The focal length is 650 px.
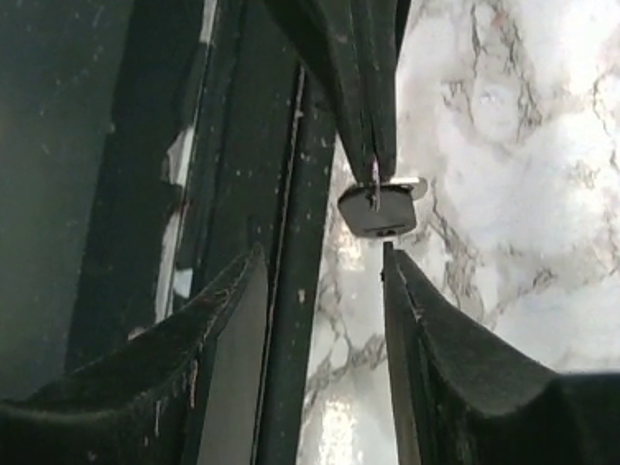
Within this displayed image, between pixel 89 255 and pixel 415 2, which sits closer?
pixel 415 2

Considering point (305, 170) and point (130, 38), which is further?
point (130, 38)

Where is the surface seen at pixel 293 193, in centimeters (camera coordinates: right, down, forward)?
(-1.0, -2.4, 38.9)

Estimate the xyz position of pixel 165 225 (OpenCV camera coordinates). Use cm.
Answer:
(-8.8, -0.5, 40.3)

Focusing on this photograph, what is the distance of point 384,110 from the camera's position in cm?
16.4

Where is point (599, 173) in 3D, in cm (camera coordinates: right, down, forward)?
(15.7, -3.2, 33.9)

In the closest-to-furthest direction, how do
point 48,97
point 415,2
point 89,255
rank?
point 415,2 → point 89,255 → point 48,97

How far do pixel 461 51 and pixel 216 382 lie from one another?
1.053ft

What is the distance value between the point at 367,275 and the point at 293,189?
0.070 metres

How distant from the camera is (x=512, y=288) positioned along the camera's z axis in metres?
0.342

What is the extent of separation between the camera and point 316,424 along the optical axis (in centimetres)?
35.8

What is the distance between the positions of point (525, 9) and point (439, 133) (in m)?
0.092

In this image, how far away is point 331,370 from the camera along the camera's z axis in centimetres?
36.1

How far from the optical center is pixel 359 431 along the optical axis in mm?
351

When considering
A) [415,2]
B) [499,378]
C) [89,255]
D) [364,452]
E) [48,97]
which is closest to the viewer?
[499,378]

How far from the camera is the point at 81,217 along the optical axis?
1.379 feet

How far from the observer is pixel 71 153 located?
0.432 meters

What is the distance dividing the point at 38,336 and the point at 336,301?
0.189 meters

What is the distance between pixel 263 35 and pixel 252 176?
0.311 ft

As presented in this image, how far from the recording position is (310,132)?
393mm

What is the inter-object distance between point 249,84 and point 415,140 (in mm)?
114

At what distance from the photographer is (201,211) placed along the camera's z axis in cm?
40.0

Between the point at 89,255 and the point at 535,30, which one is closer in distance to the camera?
the point at 535,30
